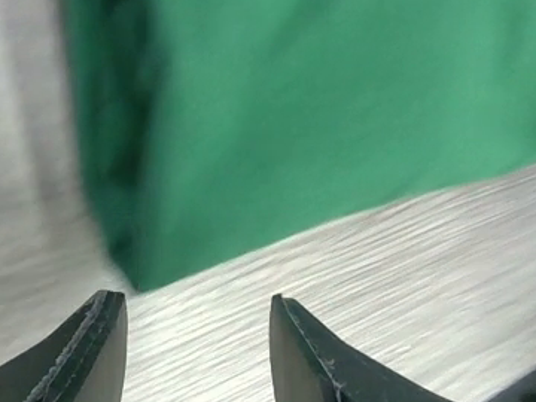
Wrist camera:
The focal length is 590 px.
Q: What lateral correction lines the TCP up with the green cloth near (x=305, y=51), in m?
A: 0.030 meters right.
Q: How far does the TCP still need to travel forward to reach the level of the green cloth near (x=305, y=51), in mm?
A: 57 millimeters.
